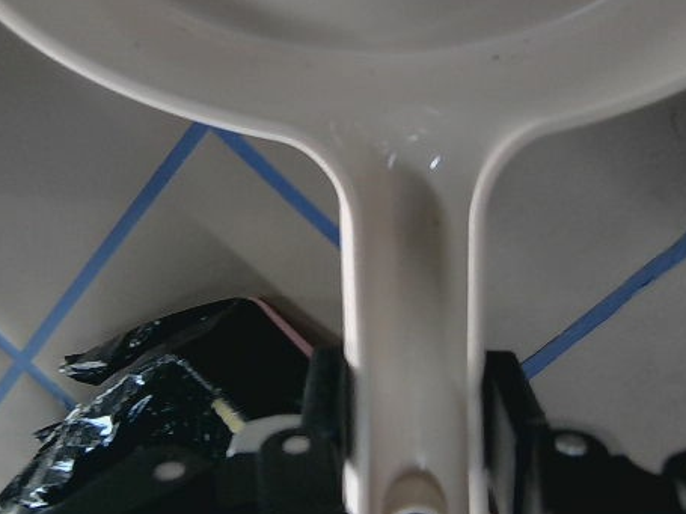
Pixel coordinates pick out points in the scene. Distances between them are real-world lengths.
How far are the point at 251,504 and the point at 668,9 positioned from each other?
0.477 ft

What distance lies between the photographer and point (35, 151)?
1.453ft

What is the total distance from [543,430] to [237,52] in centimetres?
12.3

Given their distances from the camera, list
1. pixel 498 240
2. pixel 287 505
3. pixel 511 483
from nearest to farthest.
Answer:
pixel 287 505, pixel 511 483, pixel 498 240

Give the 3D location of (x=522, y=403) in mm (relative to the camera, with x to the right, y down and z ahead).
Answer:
(33, 27, 128)

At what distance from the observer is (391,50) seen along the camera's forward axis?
0.19 meters

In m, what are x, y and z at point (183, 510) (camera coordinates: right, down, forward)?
(-0.022, 0.036, 0.100)

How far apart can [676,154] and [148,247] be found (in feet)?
1.03

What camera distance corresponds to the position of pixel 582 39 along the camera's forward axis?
174 mm

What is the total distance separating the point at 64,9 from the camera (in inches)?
6.19

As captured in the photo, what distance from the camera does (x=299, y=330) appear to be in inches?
16.95

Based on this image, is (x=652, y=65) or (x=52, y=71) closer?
(x=652, y=65)

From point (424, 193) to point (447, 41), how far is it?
6.3cm

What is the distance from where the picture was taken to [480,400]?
14.6cm

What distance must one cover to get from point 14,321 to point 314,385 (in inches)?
16.45

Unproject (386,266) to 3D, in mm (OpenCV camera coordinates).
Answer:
(10, 2, 153)

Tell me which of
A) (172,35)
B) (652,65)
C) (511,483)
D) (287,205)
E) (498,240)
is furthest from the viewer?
(287,205)

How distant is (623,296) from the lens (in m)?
0.37

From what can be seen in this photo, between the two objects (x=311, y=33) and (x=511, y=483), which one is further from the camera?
(x=311, y=33)

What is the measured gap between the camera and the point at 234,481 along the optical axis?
0.11 metres

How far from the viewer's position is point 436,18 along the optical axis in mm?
195

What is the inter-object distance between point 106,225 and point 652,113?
1.071ft

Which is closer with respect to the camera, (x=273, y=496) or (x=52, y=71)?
(x=273, y=496)
